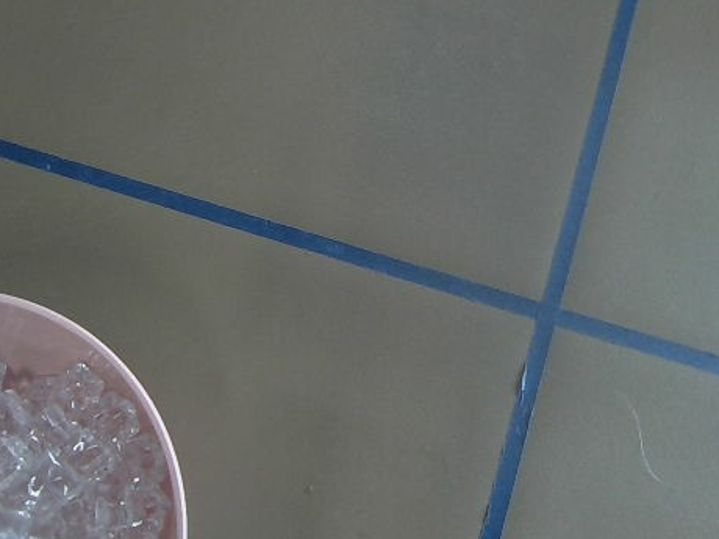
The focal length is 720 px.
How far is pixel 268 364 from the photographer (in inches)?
15.06

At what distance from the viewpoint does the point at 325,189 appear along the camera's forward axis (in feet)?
1.323

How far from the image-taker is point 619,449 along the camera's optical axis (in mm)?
381

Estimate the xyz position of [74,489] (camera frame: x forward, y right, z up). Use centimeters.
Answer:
(32.7, -13.1, -10.1)

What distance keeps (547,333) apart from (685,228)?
0.322 feet

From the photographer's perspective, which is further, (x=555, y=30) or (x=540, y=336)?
(x=555, y=30)

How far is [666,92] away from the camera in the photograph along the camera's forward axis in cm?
42.2

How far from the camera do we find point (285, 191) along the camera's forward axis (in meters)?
0.402

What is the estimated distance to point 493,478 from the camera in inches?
14.79

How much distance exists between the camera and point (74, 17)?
41.8 centimetres

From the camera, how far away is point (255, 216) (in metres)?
0.399

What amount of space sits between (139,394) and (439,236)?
0.186 m

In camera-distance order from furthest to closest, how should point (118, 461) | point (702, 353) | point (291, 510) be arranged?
1. point (702, 353)
2. point (291, 510)
3. point (118, 461)

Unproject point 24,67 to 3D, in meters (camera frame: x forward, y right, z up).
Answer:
(0.411, -0.194, 0.117)

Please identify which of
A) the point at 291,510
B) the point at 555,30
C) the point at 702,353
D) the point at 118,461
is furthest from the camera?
the point at 555,30

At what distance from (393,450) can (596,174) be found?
190mm

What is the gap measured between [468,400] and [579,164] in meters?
0.147

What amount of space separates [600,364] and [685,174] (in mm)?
120

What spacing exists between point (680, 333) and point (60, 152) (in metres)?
0.356

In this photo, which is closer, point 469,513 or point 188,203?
point 469,513

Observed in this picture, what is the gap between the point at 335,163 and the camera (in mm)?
407

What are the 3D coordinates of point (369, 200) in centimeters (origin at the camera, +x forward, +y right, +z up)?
(40.3, 0.6, 3.8)

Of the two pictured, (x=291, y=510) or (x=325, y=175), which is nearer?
(x=291, y=510)
